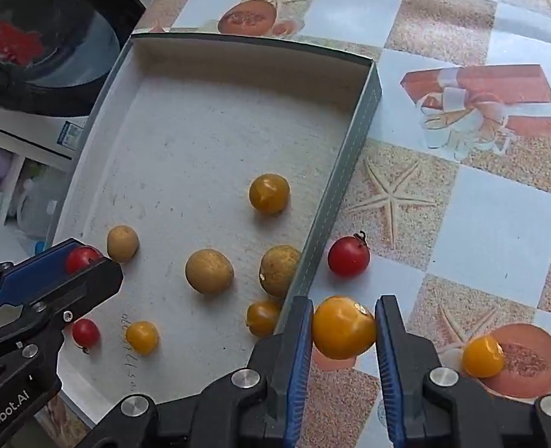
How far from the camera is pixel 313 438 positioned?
19.2 centimetres

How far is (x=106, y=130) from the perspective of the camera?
278mm

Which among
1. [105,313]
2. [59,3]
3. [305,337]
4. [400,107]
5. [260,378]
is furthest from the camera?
[59,3]

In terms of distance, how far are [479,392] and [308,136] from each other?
0.182 metres

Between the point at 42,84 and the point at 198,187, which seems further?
the point at 42,84

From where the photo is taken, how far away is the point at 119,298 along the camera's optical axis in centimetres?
25.8

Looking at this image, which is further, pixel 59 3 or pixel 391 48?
pixel 59 3

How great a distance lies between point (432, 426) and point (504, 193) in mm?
155

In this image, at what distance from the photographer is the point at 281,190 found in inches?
7.96

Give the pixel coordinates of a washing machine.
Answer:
(23, 46)

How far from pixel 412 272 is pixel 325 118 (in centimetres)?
10.5

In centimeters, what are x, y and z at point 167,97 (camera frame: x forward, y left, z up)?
(27.3, 8.9, 9.8)

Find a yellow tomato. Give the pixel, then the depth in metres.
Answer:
(483, 356), 0.149 metres

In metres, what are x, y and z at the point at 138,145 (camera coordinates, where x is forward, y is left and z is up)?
(0.276, 0.111, 0.061)

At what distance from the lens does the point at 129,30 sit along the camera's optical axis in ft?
1.786

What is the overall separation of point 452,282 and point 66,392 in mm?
295

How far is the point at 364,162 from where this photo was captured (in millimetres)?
206

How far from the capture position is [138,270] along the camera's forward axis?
0.253 metres

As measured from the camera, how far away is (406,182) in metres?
0.194
